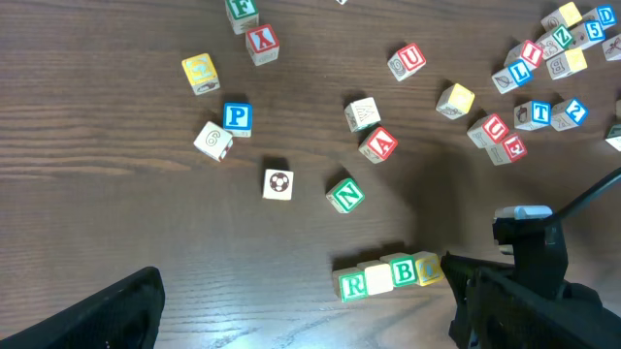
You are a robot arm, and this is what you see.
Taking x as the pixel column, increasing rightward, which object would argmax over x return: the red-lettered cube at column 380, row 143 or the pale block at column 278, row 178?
the red-lettered cube

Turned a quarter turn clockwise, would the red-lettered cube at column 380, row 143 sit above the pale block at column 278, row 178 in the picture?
no

